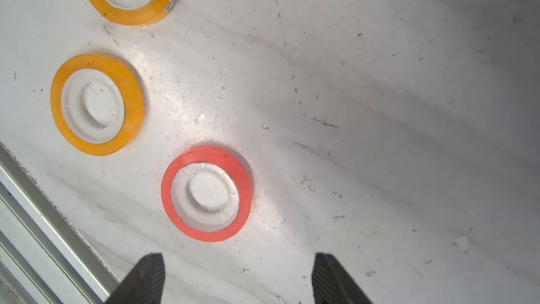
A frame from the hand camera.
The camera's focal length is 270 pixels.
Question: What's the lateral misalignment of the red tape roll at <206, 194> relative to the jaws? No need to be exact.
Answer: left: 20 mm

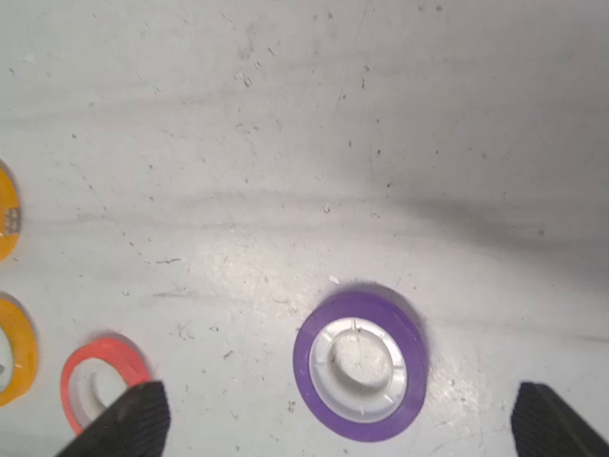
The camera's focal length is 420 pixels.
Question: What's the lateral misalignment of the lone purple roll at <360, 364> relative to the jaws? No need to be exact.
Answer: right: 7 mm

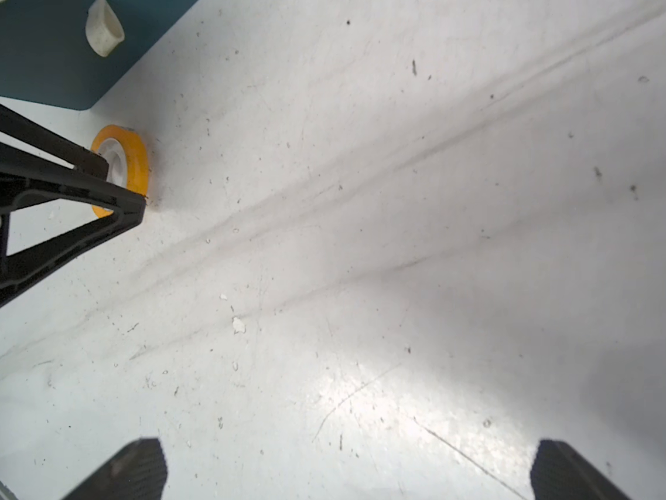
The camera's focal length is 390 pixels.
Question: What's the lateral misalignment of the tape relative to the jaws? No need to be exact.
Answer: left: 117 mm

